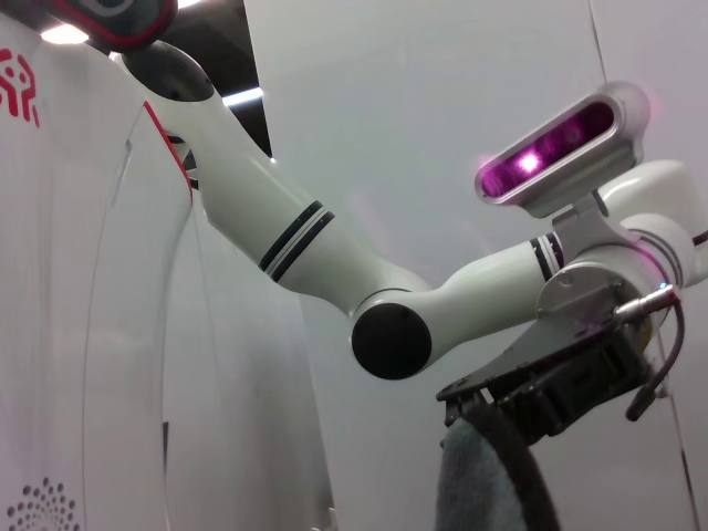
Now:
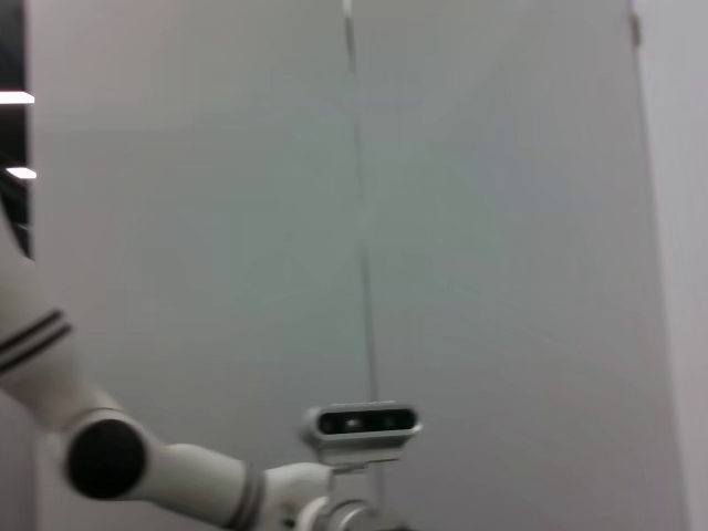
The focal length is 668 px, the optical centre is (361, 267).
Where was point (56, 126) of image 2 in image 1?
[283, 74]
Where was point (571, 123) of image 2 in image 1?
out of view
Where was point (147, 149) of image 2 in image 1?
[368, 74]
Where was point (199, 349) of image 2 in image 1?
[454, 264]
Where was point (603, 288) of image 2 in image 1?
out of view
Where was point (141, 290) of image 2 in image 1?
[387, 215]
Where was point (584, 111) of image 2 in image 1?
out of view
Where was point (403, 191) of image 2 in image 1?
[656, 46]
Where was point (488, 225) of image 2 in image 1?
out of view
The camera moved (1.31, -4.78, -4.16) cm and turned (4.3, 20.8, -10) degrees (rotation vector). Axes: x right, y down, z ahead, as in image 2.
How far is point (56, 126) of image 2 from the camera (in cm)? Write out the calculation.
In image 1: (283, 74)
Lens distortion: small
Corrected for the turn = (283, 74) rotated by (-4.3, -20.8, 10) degrees = (55, 76)
Shift in y = 76 - 126 = -50 px
Pixels from centre = 76 - 267 = -191 px
Depth = (focal length · move down - pixels from centre · move ahead) / shift = (668 · (-4.78) - (-191) · (-4.16)) / (-50) = (-3193.04 - 794.56) / (-50) = -3987.6 / (-50) = 79.8 cm
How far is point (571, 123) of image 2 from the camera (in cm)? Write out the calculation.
In image 1: out of view, so can't triangulate
Depth ≈ 88.9 cm
